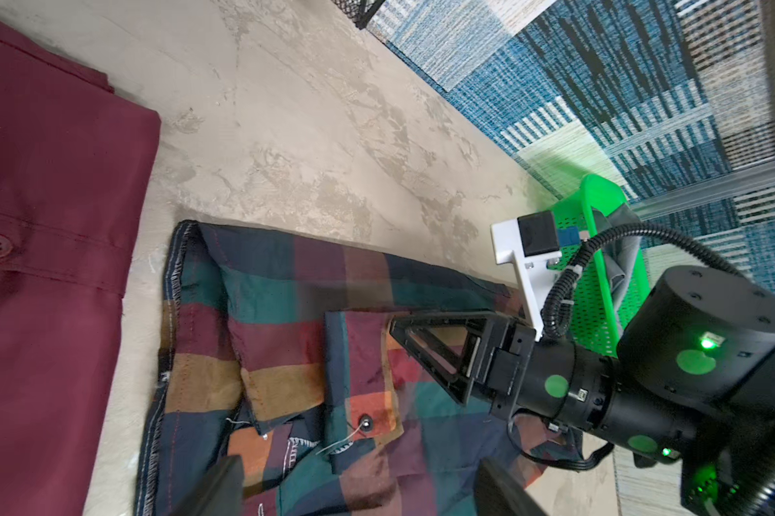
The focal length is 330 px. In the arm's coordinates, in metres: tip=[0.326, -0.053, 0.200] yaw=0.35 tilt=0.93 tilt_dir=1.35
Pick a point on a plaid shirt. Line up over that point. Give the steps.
Plaid shirt: pixel (283, 360)
Going straight down, the gripper lands at: (205, 425)
Error right in the picture: about 0.054 m
Error up in the picture: about 0.043 m
Picture right, in the arm's axes = (cos(yaw), sin(yaw)) = (cos(0.35), sin(0.35)) = (0.939, 0.343)
Picture up, in the arm's axes = (-sin(yaw), cos(yaw)) = (-0.343, 0.939)
Move = error right * picture right + error up * picture up = 0.054 * (0.939, 0.343) + 0.043 * (-0.343, 0.939) = (0.036, 0.059) m
New position = tip + move = (0.326, -0.053) + (0.036, 0.059) = (0.362, 0.006) m
Distance to move = sqrt(0.036^2 + 0.059^2) = 0.069 m
Lined up to begin with (within 0.02 m)? 0.069 >= 0.02, so no
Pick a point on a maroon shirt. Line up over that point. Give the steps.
Maroon shirt: pixel (30, 150)
Going straight down, the gripper lands at: (205, 425)
Error right in the picture: about -0.112 m
Error up in the picture: about 0.141 m
Picture right, in the arm's axes = (cos(yaw), sin(yaw)) = (cos(0.35), sin(0.35)) = (0.939, 0.343)
Picture up, in the arm's axes = (-sin(yaw), cos(yaw)) = (-0.343, 0.939)
Move = error right * picture right + error up * picture up = -0.112 * (0.939, 0.343) + 0.141 * (-0.343, 0.939) = (-0.154, 0.094) m
New position = tip + move = (0.326, -0.053) + (-0.154, 0.094) = (0.172, 0.041) m
Distance to move = sqrt((-0.154)^2 + 0.094^2) = 0.180 m
Lined up to begin with (within 0.02 m)? 0.180 >= 0.02, so no
